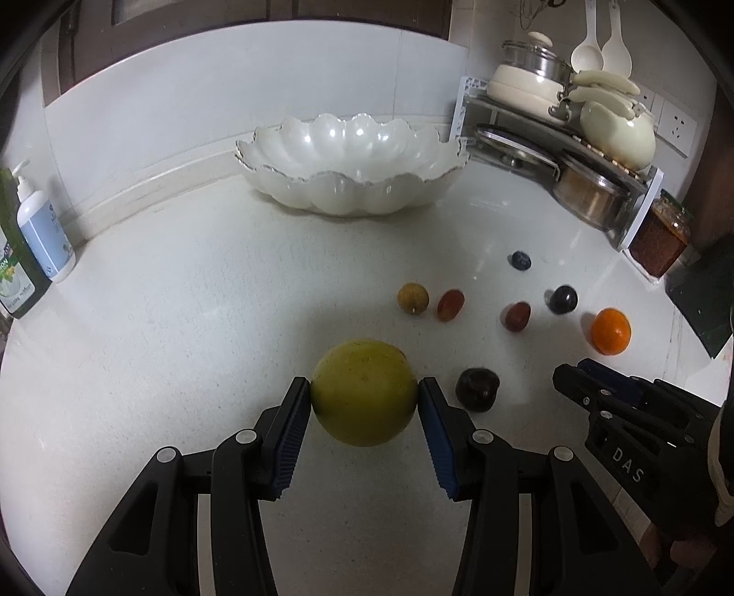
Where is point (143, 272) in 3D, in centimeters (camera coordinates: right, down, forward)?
(-23.3, -4.1, 22.9)

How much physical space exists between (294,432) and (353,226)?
0.237m

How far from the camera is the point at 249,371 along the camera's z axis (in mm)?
174

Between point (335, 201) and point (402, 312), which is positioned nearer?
point (402, 312)

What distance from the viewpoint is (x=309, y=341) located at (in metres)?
0.192

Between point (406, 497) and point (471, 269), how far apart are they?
0.203m

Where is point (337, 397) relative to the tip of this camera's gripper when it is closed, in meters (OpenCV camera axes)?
(-0.009, -0.003, -0.030)

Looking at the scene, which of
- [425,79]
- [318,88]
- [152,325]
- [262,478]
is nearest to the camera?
[262,478]

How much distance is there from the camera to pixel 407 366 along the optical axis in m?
0.111

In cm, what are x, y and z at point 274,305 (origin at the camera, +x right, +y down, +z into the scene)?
(-6.9, -0.5, 21.1)

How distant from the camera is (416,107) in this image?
1.494ft

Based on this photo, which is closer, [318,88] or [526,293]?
[526,293]

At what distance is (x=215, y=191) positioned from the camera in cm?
33.8

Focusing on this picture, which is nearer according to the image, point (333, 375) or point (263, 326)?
point (333, 375)

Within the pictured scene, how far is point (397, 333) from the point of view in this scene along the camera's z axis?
0.201 m

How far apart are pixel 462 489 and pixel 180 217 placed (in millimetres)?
392

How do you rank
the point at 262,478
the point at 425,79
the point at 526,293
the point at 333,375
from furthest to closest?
1. the point at 425,79
2. the point at 526,293
3. the point at 333,375
4. the point at 262,478

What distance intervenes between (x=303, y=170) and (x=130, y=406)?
358 mm

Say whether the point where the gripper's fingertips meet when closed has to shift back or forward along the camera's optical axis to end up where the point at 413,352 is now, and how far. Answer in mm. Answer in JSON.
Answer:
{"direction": "forward", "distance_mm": 61}

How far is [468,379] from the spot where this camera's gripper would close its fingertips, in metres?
0.068

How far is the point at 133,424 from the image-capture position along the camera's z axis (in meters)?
0.136

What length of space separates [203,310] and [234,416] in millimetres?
97

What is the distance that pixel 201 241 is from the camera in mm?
262

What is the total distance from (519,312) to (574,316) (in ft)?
0.283

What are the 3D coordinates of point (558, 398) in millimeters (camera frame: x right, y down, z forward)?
(147, 65, 168)

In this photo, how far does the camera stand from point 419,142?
362mm

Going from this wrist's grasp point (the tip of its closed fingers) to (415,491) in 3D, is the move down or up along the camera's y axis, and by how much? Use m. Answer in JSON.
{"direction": "down", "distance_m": 0.065}
